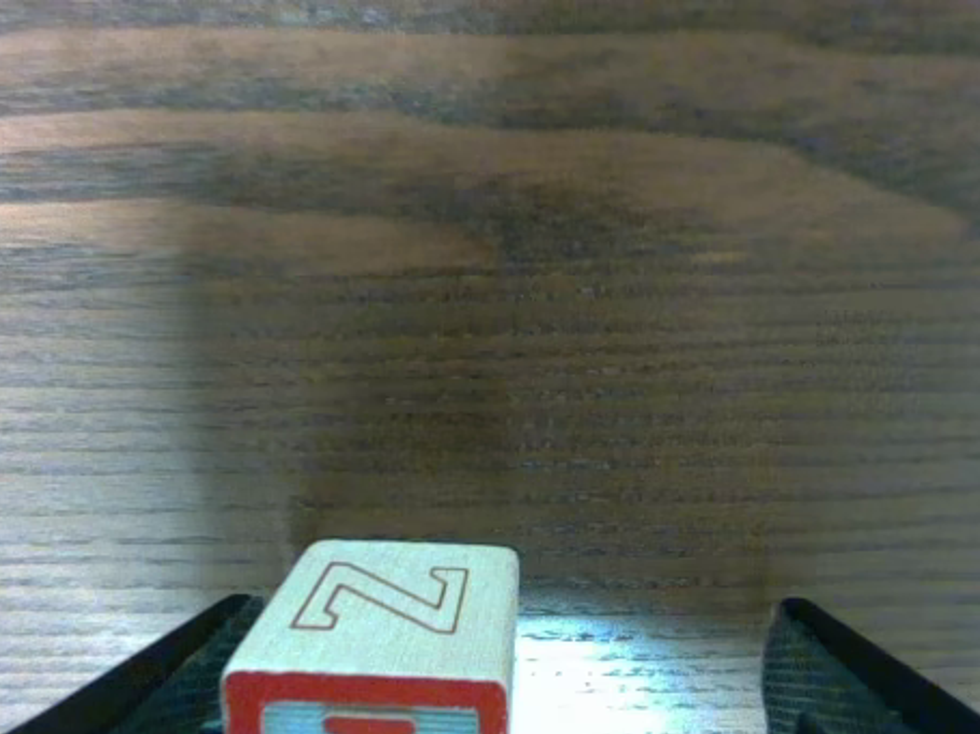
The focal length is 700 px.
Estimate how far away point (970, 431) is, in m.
0.09
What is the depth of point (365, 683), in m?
0.07
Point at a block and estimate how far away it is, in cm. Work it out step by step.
Location: (373, 657)
Edge pixels: (231, 657), (513, 657)
Size in the image = 513 - 231 = 282 px
Physical size ≈ 2.9 cm
Distance = focal length * physical size / size in the image = 700 * 2.9 / 282 = 7.2 cm
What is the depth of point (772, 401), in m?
0.09
